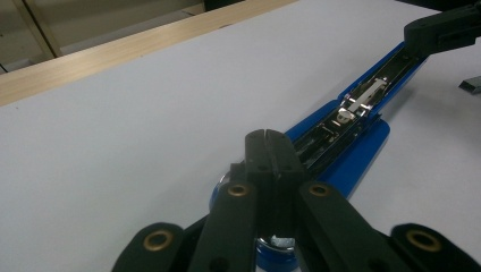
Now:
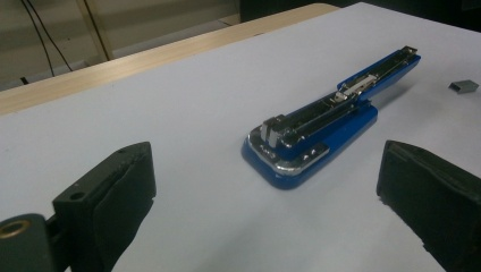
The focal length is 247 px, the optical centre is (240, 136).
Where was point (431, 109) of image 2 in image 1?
[448, 117]
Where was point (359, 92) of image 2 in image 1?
[368, 107]
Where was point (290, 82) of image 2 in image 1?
[271, 89]
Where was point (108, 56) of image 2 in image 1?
[55, 53]
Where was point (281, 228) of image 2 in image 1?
out of view
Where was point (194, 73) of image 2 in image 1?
[141, 82]
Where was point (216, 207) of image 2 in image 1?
out of view
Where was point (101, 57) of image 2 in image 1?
[47, 55]
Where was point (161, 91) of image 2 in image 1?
[92, 113]
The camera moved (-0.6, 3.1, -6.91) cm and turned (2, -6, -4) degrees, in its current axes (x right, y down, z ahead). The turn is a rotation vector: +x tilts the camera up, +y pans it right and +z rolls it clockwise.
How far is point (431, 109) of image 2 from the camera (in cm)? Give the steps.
Same point in image 1: (448, 117)
Lens distortion: small
Without the rotation = (448, 117) rotated by (-2, 6, 4) degrees = (497, 141)
Shift in x = 497 - 431 = 66 px
Pixels from centre = 497 - 240 = 257 px
Depth = (focal length · move right - pixels from centre · move ahead) / shift = (247 · (-0.6) - 257 · (-6.91)) / 66 = (-148.2 - (-1775.87)) / 66 = 1627.67 / 66 = 24.7 cm
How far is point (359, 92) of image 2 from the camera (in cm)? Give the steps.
Same point in image 1: (368, 107)
Lens distortion: small
Without the rotation = (368, 107) rotated by (-2, 6, 4) degrees = (404, 125)
Shift in x = 404 - 359 = 45 px
Pixels from centre = 404 - 240 = 164 px
Depth = (focal length · move right - pixels from centre · move ahead) / shift = (247 · (-0.6) - 164 · (-6.91)) / 45 = (-148.2 - (-1133.24)) / 45 = 985.04 / 45 = 21.9 cm
